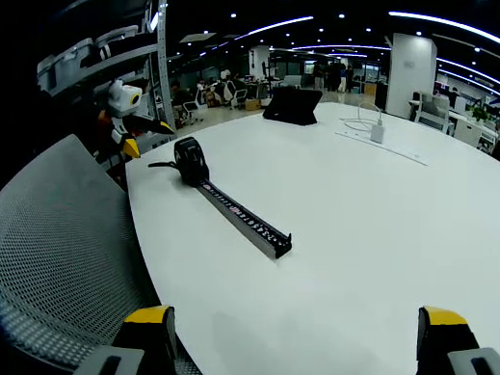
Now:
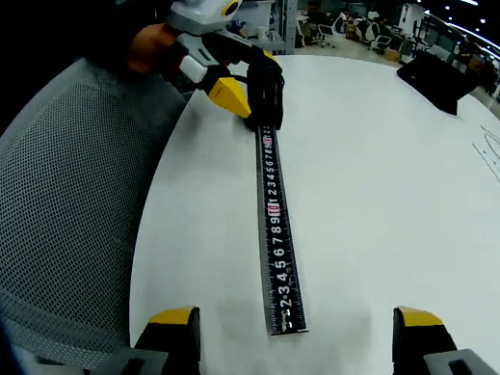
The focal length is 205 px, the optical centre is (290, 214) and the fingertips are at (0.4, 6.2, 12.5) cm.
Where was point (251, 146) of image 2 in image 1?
[198, 195]
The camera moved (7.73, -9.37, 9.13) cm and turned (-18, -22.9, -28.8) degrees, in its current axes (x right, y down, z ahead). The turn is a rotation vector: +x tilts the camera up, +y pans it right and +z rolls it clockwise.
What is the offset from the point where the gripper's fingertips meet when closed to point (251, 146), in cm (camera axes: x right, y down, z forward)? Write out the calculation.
In image 1: (198, 195)
Lens distortion: too large to triangulate
Depth by eye ≈ 23.8 cm
Right of the camera ≈ -4.7 cm
Down from the camera ≈ -8.3 cm
From the fingertips = (right, down, depth) − fingertips = (-4.7, -8.3, 23.8) − (0.4, 6.2, 12.5) = (-5.1, -14.5, 11.3) cm
Between the fingers? no
